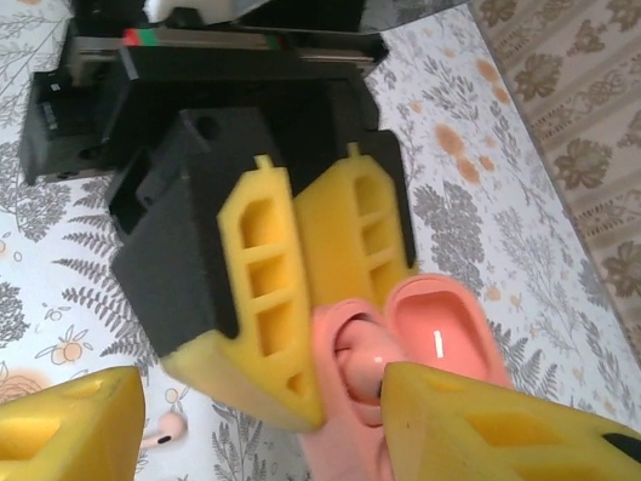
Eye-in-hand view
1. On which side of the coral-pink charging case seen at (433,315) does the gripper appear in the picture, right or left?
left
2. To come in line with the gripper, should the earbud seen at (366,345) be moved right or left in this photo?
left
